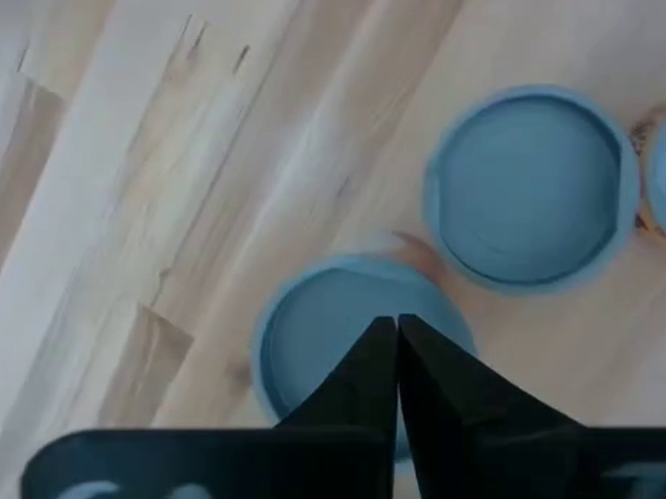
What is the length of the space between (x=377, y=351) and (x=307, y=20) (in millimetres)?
218

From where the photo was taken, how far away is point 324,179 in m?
0.257

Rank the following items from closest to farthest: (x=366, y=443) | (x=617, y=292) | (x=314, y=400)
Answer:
(x=366, y=443) < (x=314, y=400) < (x=617, y=292)

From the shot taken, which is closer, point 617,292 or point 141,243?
point 617,292

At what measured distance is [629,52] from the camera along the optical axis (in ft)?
0.723

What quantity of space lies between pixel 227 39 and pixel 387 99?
3.72 inches

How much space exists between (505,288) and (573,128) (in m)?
0.053

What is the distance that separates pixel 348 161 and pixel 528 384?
0.509 ft

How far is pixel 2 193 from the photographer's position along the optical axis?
0.296 m

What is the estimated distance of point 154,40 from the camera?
266 mm

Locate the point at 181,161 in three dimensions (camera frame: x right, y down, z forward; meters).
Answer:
(-0.087, -0.050, 0.271)

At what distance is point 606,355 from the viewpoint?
0.237 metres

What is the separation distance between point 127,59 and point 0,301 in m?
0.176

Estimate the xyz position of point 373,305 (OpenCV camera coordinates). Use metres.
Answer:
(0.014, 0.020, 0.165)

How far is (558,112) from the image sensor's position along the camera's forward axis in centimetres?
14.0

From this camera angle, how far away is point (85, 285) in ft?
0.961

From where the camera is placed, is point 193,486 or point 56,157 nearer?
point 193,486

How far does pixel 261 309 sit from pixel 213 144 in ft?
0.322

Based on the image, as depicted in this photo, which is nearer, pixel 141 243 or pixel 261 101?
pixel 261 101

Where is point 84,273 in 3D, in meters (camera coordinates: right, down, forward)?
(-0.154, 0.015, 0.292)

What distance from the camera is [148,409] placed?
0.969 feet

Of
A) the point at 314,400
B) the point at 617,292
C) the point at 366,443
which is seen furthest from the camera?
the point at 617,292

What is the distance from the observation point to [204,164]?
0.269m
